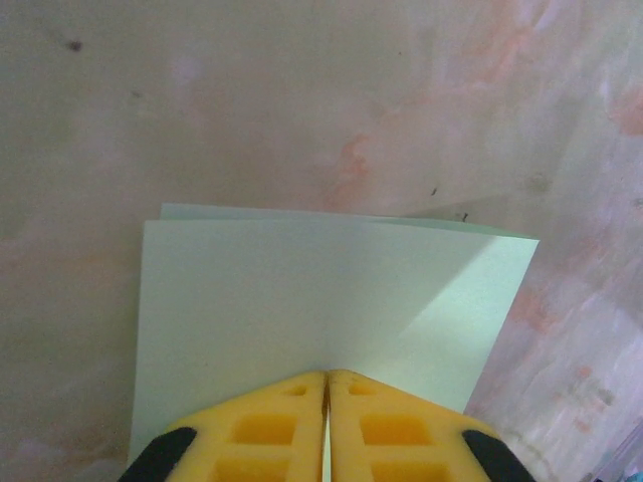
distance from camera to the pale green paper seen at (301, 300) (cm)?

7.8 centimeters from the camera.

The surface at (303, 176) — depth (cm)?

Maybe 7.1 centimeters.

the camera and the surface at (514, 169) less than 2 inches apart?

No

